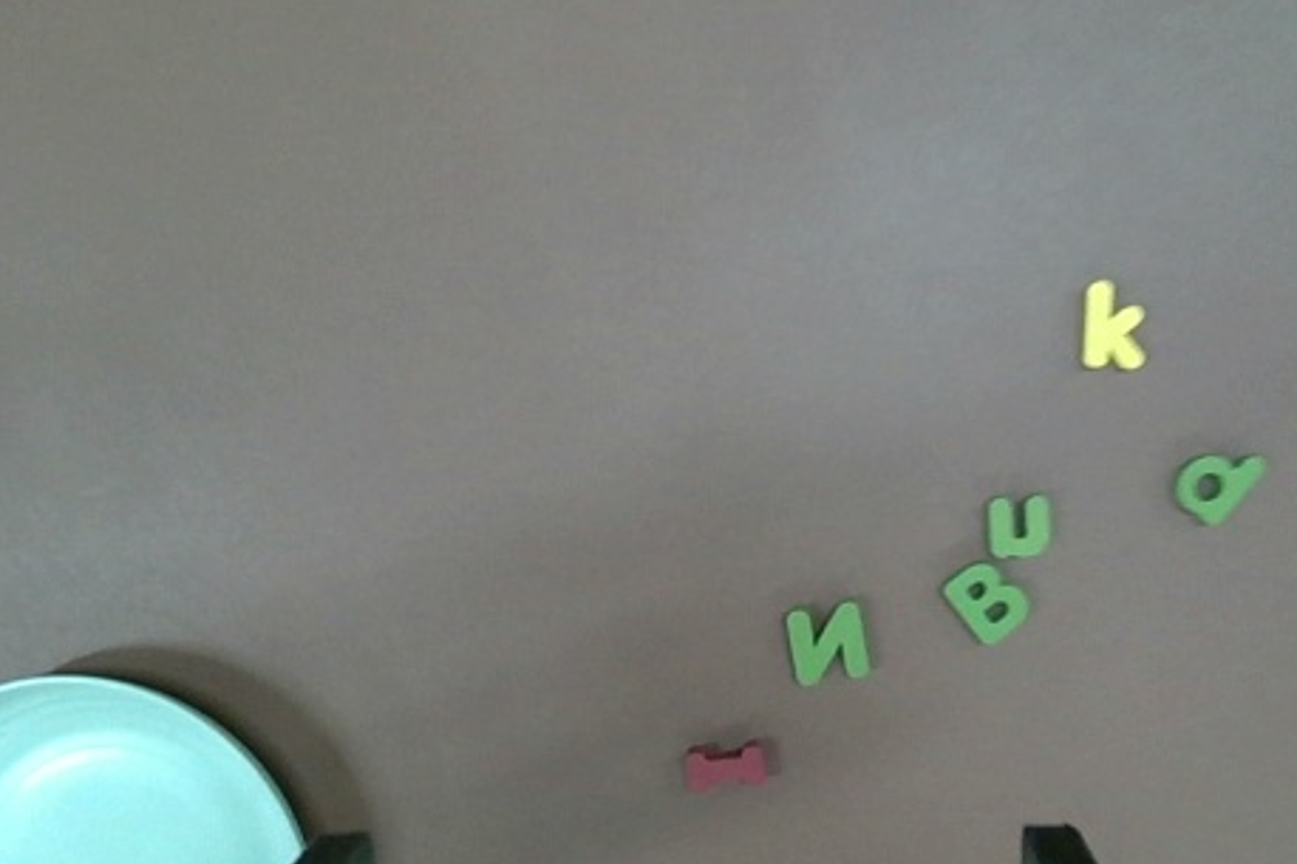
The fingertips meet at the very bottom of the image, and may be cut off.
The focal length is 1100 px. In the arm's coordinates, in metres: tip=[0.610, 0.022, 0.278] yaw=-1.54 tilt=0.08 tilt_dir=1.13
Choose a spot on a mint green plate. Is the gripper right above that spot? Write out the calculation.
Mint green plate: at (72, 837)
Spot straight below the gripper: (791, 538)
Error right in the image: about -0.312 m
Error up in the image: about -0.129 m
Image right, in the arm's axes = (cos(yaw), sin(yaw)) = (cos(-1.54), sin(-1.54)) = (0.031, -1.000)
Image up, in the arm's axes = (-sin(yaw), cos(yaw)) = (1.000, 0.031)
Move = error right * image right + error up * image up = -0.312 * (0.031, -1.000) + (-0.129) * (1.000, 0.031) = (-0.139, 0.308) m
Goal = tip + move = (0.610, 0.022) + (-0.139, 0.308) = (0.471, 0.330) m
Distance to move = sqrt((-0.139)^2 + 0.308^2) = 0.338 m
Lined up (within 0.02 m)? 0.338 >= 0.02, so no
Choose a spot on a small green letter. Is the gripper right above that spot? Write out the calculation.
Small green letter: at (1009, 542)
Spot straight below the gripper: (791, 538)
Error right in the image: about 0.087 m
Error up in the image: about -0.001 m
Image right, in the arm's axes = (cos(yaw), sin(yaw)) = (cos(-1.54), sin(-1.54)) = (0.031, -1.000)
Image up, in the arm's axes = (-sin(yaw), cos(yaw)) = (1.000, 0.031)
Move = error right * image right + error up * image up = 0.087 * (0.031, -1.000) + (-0.001) * (1.000, 0.031) = (0.002, -0.087) m
Goal = tip + move = (0.610, 0.022) + (0.002, -0.087) = (0.612, -0.065) m
Distance to move = sqrt(0.002^2 + (-0.087)^2) = 0.087 m
Lined up (within 0.02 m)? 0.087 >= 0.02, so no
